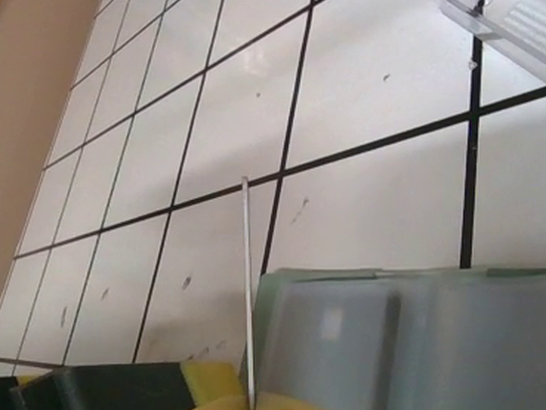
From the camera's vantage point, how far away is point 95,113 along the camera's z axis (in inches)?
21.38

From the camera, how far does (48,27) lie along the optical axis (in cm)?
71.0

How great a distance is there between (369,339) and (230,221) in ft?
0.41

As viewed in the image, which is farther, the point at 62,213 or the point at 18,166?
the point at 18,166

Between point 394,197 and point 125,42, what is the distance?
0.41 meters

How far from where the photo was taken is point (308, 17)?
0.31 meters

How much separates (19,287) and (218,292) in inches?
12.70

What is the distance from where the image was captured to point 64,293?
1.427 feet

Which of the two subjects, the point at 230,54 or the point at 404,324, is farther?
the point at 230,54

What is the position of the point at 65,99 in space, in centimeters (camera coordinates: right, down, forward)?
(-23.8, -12.0, 66.0)

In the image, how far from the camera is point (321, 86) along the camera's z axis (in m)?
0.28

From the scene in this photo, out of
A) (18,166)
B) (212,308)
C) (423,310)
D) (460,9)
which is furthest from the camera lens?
(18,166)

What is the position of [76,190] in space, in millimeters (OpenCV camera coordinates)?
(-173, -13, 504)

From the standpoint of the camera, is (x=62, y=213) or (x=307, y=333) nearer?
(x=307, y=333)

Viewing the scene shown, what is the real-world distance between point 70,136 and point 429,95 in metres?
0.44

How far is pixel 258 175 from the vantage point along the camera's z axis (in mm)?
292

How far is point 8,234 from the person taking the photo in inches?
24.03

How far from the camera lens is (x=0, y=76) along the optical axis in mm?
664

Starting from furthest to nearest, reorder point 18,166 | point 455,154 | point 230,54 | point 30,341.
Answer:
point 18,166
point 30,341
point 230,54
point 455,154

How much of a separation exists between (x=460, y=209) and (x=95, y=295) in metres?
0.27

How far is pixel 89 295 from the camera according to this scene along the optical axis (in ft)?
1.30

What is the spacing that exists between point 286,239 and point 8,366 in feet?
1.10

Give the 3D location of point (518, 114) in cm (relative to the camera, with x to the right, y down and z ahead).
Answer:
(7.8, -2.9, 19.1)
